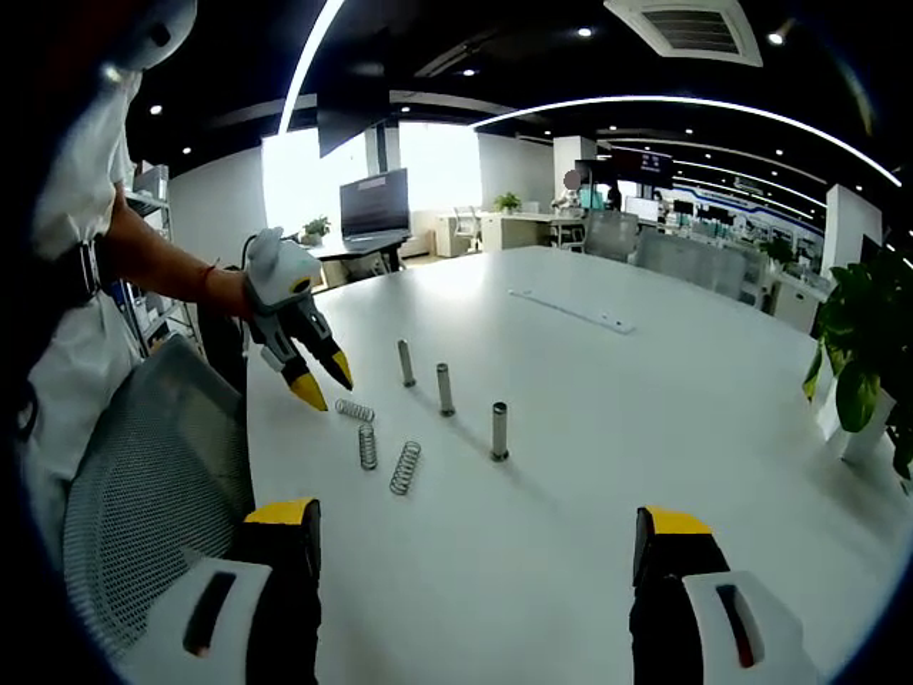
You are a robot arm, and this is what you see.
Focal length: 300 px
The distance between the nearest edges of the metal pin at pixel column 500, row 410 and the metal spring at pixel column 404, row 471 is 0.066 meters.
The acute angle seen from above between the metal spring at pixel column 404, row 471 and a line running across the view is 77°.
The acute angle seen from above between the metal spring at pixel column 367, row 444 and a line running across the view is 72°.
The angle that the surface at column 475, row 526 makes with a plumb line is 90°.
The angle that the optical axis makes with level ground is 27°.
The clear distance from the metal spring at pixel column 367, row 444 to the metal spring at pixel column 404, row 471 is 0.022 meters.
